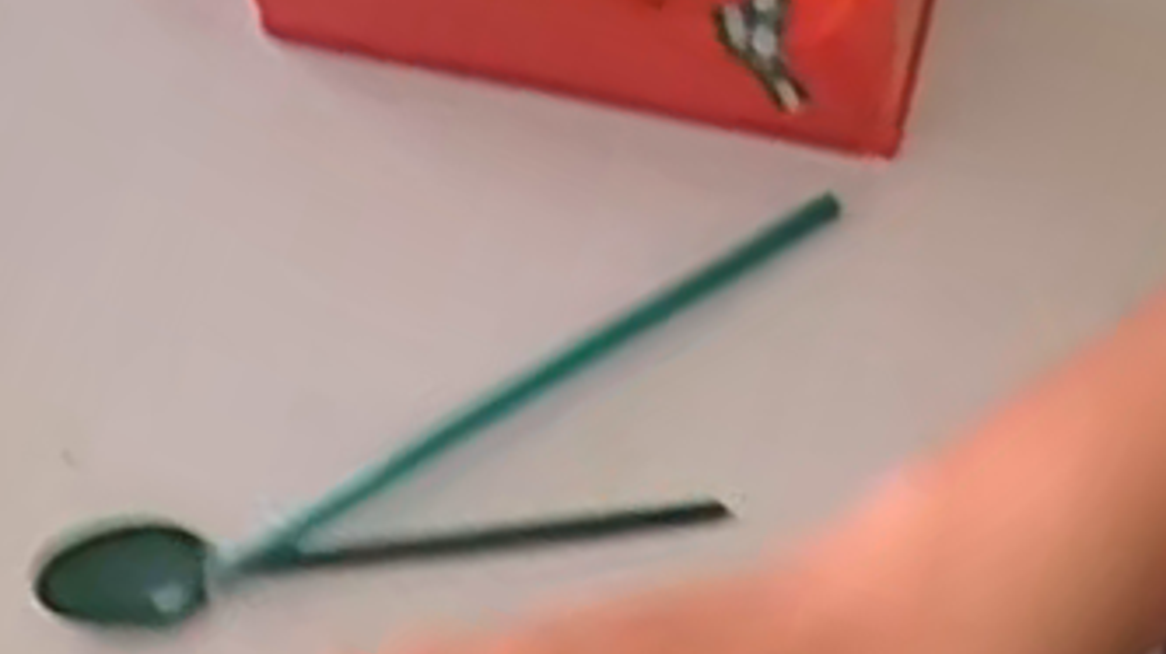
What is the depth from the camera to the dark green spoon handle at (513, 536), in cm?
61.6
